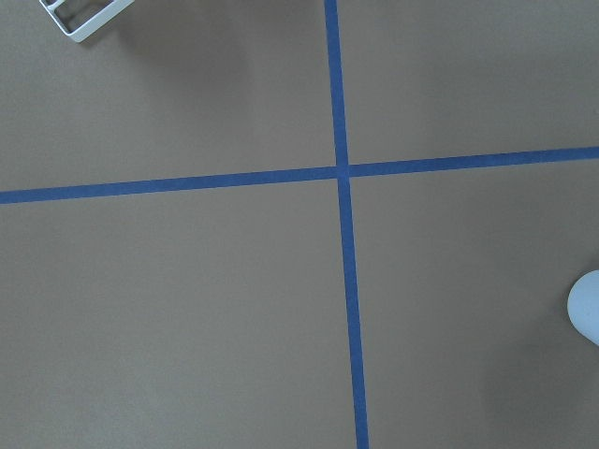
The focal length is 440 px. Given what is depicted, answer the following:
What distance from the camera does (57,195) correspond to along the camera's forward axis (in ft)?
1.16

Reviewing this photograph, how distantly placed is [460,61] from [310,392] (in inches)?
11.57

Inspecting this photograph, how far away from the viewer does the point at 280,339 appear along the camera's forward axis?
35.7cm

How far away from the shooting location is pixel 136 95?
350 mm

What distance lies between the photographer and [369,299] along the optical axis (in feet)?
1.17

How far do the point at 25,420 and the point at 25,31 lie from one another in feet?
1.05

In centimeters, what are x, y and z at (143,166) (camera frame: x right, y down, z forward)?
(-12.7, -4.9, 35.3)

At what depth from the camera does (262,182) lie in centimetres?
35.2

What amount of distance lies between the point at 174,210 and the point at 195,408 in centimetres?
16.5

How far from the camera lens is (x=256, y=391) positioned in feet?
1.18

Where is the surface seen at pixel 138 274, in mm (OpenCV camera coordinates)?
(-132, 39, 356)

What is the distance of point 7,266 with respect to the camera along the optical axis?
35.7 cm

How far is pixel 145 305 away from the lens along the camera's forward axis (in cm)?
35.7

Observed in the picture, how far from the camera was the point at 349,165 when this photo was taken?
1.151 ft

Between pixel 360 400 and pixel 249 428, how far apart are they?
0.10 metres

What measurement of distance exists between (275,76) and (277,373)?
9.52 inches

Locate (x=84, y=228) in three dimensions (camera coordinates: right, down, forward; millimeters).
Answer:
(-176, 1, 355)

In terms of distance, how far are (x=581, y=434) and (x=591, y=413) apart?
0.063ft
